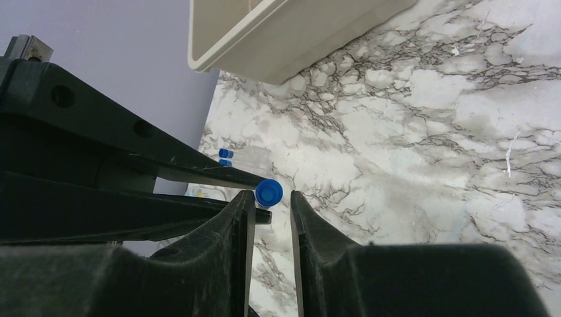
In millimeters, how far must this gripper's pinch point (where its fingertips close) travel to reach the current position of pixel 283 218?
278

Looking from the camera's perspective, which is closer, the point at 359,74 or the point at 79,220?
the point at 79,220

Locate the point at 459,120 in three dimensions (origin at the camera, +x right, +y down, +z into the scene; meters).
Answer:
(0.172, -0.038, 0.275)

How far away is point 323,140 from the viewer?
1.278ft

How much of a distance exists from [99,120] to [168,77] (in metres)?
0.544

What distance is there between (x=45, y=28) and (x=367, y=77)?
0.515 m

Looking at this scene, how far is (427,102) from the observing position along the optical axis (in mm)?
299

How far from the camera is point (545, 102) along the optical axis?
0.232 metres

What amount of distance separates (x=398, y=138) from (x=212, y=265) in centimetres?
29.5

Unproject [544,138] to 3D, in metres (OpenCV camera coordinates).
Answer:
(0.212, -0.018, 0.229)

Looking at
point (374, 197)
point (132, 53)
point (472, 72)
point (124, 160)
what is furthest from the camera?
point (132, 53)

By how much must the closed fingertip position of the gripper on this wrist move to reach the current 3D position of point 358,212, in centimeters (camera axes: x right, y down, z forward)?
(9.5, 4.3, 18.6)

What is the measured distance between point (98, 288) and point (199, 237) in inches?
2.20

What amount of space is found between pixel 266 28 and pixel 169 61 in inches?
14.28

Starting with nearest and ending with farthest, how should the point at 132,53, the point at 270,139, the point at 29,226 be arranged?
the point at 29,226 < the point at 270,139 < the point at 132,53

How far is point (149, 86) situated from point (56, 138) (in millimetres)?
529

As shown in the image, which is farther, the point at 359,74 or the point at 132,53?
the point at 132,53

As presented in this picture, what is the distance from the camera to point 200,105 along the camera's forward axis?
2.175 ft

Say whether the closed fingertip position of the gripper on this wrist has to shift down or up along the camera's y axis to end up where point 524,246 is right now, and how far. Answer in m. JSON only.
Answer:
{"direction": "down", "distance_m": 0.050}

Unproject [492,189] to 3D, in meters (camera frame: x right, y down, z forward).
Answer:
(0.184, 0.026, 0.248)

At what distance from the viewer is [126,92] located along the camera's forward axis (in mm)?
559

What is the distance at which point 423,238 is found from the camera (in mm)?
282

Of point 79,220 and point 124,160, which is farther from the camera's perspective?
point 124,160

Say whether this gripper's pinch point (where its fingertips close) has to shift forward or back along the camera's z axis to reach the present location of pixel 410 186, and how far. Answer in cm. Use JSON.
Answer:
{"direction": "forward", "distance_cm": 14.9}

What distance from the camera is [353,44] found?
1.242 feet

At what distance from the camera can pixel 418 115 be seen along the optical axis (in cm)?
30.4

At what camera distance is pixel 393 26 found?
1.118 feet
